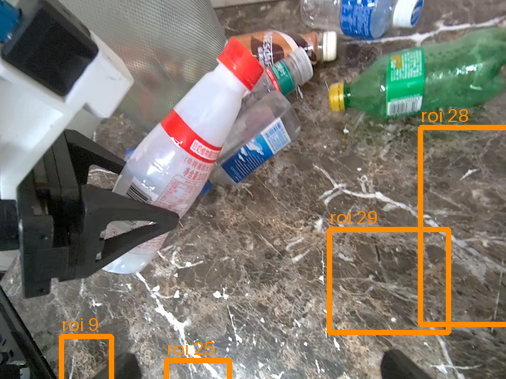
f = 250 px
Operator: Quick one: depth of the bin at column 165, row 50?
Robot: 32.3 cm
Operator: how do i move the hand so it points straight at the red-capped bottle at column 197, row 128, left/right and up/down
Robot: 4.3 cm left, 6.2 cm up
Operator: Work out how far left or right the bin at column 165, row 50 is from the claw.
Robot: 11.7 cm left
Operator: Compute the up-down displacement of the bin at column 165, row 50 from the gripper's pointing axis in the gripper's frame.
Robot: 12.7 cm up
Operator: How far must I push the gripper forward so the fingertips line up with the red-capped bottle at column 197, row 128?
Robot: 12.9 cm
